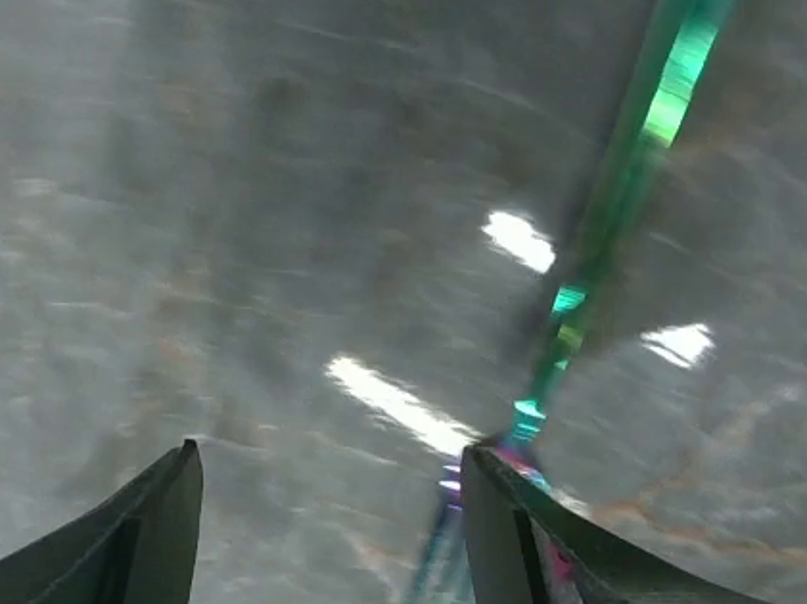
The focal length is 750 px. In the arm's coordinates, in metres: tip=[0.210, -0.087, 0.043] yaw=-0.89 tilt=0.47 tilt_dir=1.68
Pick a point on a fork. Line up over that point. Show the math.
Fork: at (631, 204)
Where the gripper would land: (388, 365)
Offset right in the image ≈ 0.044 m
Offset up in the image ≈ 0.048 m
Image right, in the arm's axes = (cos(yaw), sin(yaw)) = (cos(-0.89), sin(-0.89)) = (0.629, -0.777)
Image up, in the arm's axes = (-sin(yaw), cos(yaw)) = (0.777, 0.629)
Move = offset right × image right + offset up × image up = 0.044 × (0.629, -0.777) + 0.048 × (0.777, 0.629) = (0.065, -0.004) m
New position = tip + move = (0.210, -0.087) + (0.065, -0.004) = (0.275, -0.091) m
Length of the move = √(0.065² + (-0.004)²) = 0.065 m
Lined up before the move (within 0.02 m)? 0.065 ≥ 0.02, so no
